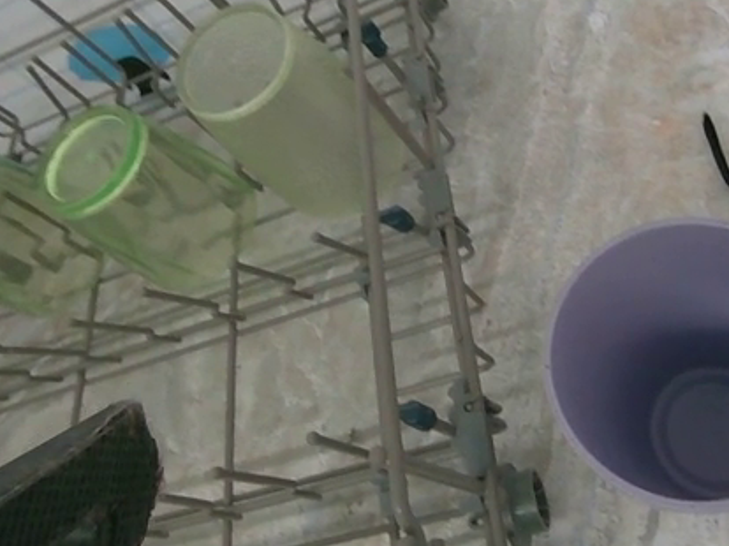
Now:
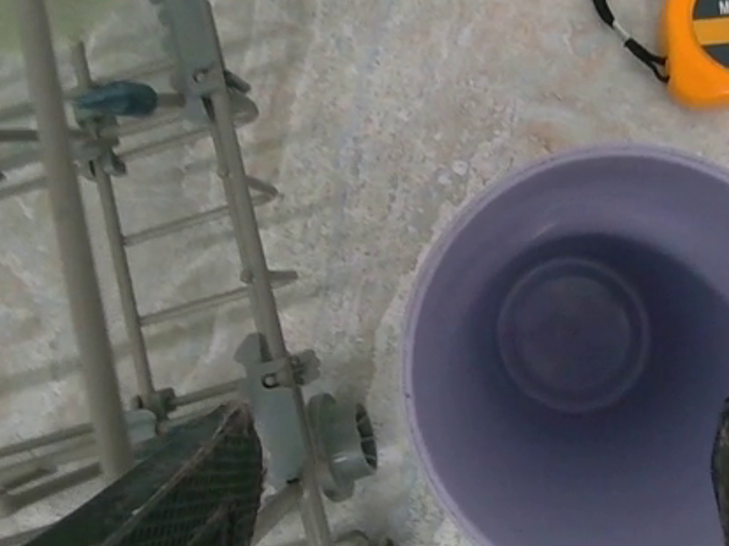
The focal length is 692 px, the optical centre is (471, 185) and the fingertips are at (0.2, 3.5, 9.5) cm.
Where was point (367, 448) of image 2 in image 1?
[541, 512]
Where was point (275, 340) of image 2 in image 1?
[474, 382]
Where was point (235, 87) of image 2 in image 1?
[460, 226]
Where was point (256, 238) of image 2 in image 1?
[467, 319]
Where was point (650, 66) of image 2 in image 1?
out of view
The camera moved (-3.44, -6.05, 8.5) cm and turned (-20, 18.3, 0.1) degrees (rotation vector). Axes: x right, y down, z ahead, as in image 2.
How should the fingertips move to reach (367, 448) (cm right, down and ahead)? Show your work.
In image 1: (541, 512)
Lens distortion: small
With the camera's turn undone = (541, 512) rotated by (20, -18.3, -0.1) degrees = (319, 251)
Shift in y = 251 - 448 = -197 px
Pixels from centre = 251 - 185 = 66 px
Depth = (focal length · move down - pixels from centre · move ahead) / shift = (692 · (-6.05) - 66 · 8.5) / (-197) = (-4186.6 - 561) / (-197) = -4747.6 / (-197) = 24.1 cm
Right of the camera = (x - centre x) · depth / focal length = (367 - 471) · 24.1 / 692 = -3.6 cm
Down from the camera = (y - centre y) · depth / focal length = (448 - 185) · 24.1 / 692 = 9.2 cm
Offset = (right, down, depth) - fingertips = (-3.6, 9.2, 24.1) - (0.2, 3.5, 9.5) = (-3.8, 5.7, 14.6) cm
Is that point where the fingertips would close? no
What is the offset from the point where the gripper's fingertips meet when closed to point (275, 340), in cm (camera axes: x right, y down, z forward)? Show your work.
In image 1: (474, 382)
Lens distortion: small
With the camera's turn undone = (474, 382) rotated by (20, -18.3, -0.1) degrees = (247, 137)
Shift in y = 137 - 340 = -203 px
Pixels from centre = 137 - 185 = -48 px
Depth = (focal length · move down - pixels from centre · move ahead) / shift = (692 · (-6.05) - (-48) · 8.5) / (-203) = (-4186.6 - (-408)) / (-203) = -3778.6 / (-203) = 18.6 cm
Right of the camera = (x - centre x) · depth / focal length = (275 - 471) · 18.6 / 692 = -5.3 cm
Down from the camera = (y - centre y) · depth / focal length = (340 - 185) · 18.6 / 692 = 4.2 cm
Offset = (right, down, depth) - fingertips = (-5.3, 4.2, 18.6) - (0.2, 3.5, 9.5) = (-5.5, 0.7, 9.1) cm
Is that point where the fingertips would close? no
